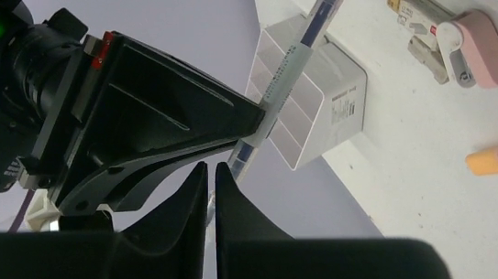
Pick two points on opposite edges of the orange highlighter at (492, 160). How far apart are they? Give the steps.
Physical size ≈ 2.3 cm
Endpoints: (490, 149), (495, 173)
Size in pixels = sqrt((495 - 490)^2 + (173 - 149)^2) = 25 px
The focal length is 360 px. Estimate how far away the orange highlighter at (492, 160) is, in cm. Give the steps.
Distance from the camera = focal length * physical size / size in pixels = 360 * 2.3 / 25 = 33.1 cm
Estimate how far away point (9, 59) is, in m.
0.241
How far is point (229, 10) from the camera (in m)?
0.838
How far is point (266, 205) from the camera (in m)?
0.871
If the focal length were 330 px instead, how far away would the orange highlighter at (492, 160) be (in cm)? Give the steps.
Distance from the camera = focal length * physical size / size in pixels = 330 * 2.3 / 25 = 30.4 cm
